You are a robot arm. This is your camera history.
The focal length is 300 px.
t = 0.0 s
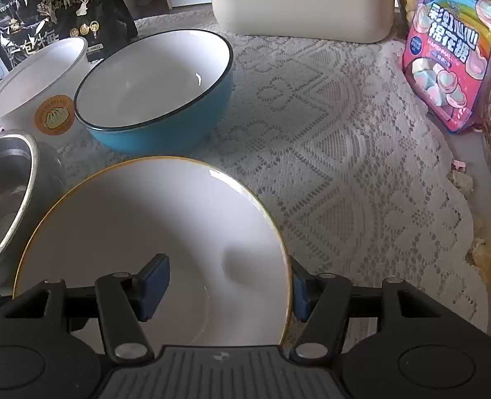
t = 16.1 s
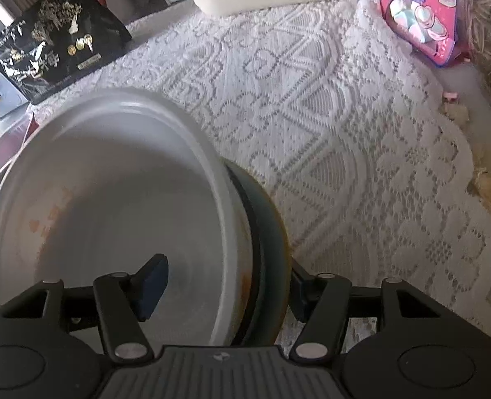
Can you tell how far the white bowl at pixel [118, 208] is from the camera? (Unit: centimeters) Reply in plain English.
Around 15.3 cm.
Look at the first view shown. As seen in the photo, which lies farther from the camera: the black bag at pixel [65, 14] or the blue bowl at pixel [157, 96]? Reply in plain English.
The more distant is the black bag.
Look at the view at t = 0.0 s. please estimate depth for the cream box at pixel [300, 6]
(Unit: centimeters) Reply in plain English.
I'd say 31.2 cm.
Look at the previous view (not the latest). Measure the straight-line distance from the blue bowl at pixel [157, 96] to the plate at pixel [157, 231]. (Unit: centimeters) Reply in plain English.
Approximately 16.9 cm.
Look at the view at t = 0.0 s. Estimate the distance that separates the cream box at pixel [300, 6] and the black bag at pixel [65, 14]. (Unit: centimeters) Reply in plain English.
They're about 33.7 cm apart.
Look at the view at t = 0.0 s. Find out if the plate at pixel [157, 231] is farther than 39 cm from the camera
no
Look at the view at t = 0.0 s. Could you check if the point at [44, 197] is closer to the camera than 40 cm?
yes
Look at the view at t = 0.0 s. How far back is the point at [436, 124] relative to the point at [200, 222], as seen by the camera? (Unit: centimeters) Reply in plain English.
Around 10.3 cm deeper.
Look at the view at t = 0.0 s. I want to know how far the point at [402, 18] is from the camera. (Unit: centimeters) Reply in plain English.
That's 31.4 cm.
